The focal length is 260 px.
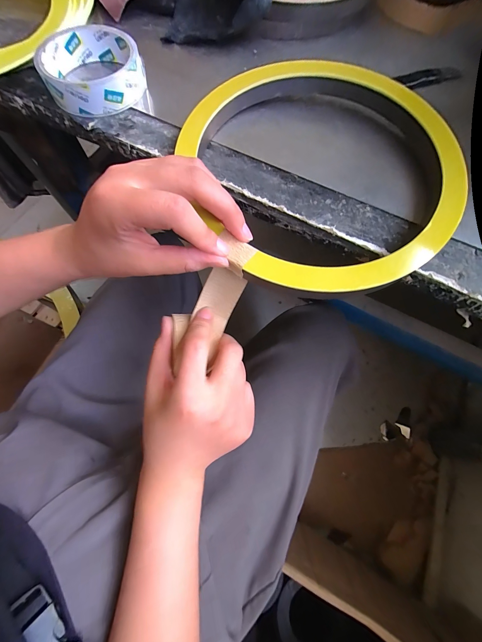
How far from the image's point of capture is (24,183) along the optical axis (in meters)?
0.570

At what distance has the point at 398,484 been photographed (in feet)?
2.635

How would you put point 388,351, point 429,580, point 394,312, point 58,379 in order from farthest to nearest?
point 388,351 → point 429,580 → point 394,312 → point 58,379

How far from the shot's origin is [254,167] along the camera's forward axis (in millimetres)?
232

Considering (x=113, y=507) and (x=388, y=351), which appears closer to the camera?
(x=113, y=507)

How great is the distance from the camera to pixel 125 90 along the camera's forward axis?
0.240m

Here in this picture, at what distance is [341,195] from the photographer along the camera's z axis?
222 millimetres

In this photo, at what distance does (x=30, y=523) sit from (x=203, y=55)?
1.587ft

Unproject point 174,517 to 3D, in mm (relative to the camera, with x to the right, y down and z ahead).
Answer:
(-53, 156, 207)

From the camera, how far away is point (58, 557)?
0.200 meters

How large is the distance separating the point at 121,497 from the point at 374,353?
1.005 meters

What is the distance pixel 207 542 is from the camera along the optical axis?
0.260 m

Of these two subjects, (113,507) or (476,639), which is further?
(476,639)

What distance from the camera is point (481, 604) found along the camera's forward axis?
607 millimetres

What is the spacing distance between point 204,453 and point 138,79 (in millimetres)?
343

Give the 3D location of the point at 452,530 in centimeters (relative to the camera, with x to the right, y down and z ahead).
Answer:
(59.3, 58.8, 73.0)

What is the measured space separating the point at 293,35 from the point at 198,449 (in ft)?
1.456

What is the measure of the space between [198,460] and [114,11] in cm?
47.4

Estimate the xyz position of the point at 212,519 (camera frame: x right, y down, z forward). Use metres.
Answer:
(-0.029, 0.205, 0.269)

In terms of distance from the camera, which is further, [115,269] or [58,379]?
[58,379]

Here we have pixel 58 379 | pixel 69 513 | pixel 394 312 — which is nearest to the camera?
pixel 69 513

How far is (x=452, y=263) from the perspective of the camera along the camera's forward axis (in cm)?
20.3

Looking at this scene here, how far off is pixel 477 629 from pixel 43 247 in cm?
109.6
